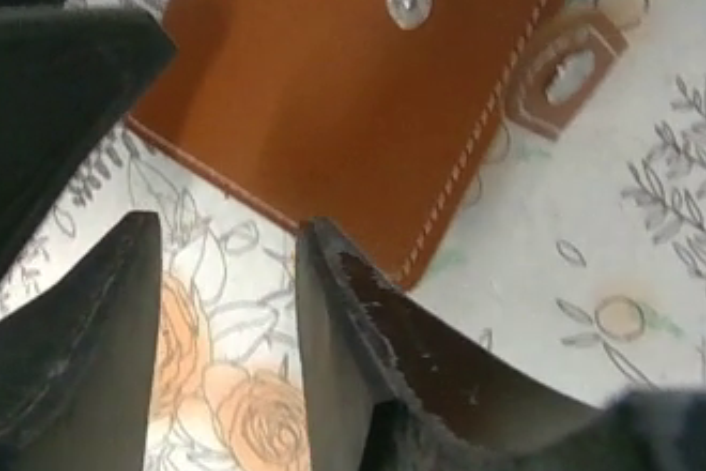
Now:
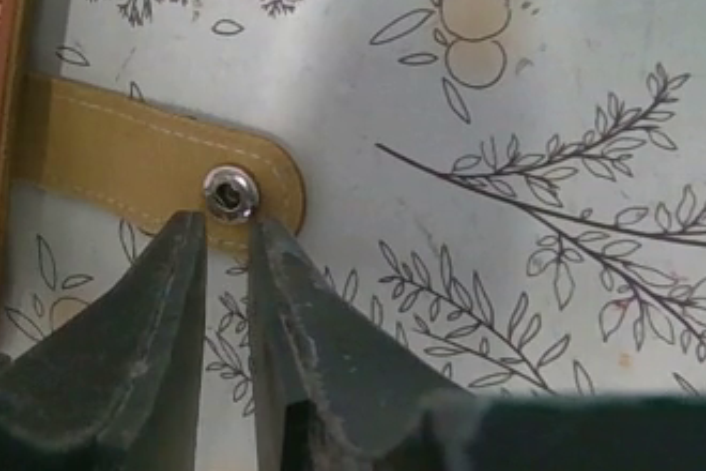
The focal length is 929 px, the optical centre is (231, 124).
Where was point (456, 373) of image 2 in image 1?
out of view
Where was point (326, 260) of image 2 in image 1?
out of view
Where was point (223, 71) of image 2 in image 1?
out of view
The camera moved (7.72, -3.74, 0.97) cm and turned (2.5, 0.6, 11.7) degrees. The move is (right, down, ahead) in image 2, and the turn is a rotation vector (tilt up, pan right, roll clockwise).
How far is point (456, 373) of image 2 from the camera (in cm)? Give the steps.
In image 1: out of view, so can't triangulate
Depth by eye ≈ 14.1 cm
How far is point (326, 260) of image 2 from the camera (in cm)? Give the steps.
In image 1: out of view, so can't triangulate
Depth by eye ≈ 14.9 cm
